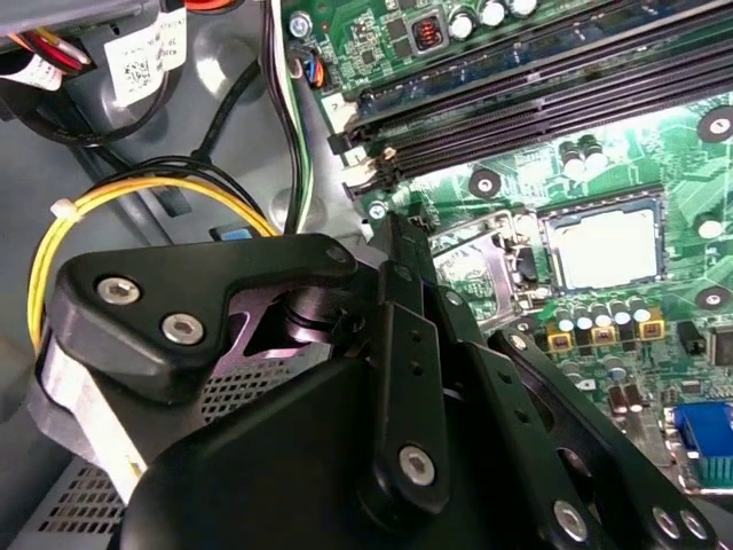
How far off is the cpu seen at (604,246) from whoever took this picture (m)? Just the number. 0.171
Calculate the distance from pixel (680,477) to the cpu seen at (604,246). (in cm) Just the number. 12.7
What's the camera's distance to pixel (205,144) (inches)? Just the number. 7.5
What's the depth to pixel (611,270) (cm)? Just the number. 17.7
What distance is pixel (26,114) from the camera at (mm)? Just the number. 123
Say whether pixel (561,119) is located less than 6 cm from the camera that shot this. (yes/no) no
